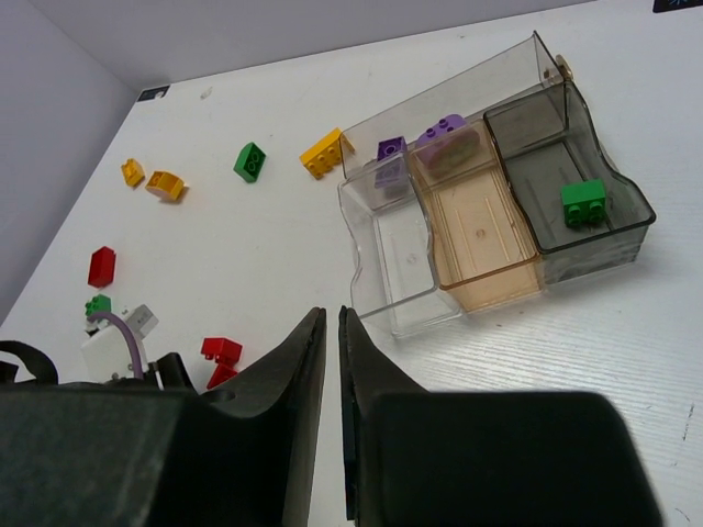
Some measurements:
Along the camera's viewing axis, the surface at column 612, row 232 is 11.9 in out.
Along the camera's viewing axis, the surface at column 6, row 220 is 33.3 in out.
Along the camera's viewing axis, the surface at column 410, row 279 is 17.3 in out.
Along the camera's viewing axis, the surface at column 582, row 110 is 14.2 in out.
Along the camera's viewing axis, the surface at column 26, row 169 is 34.0 in out.
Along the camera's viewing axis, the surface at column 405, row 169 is 17.5 in out.
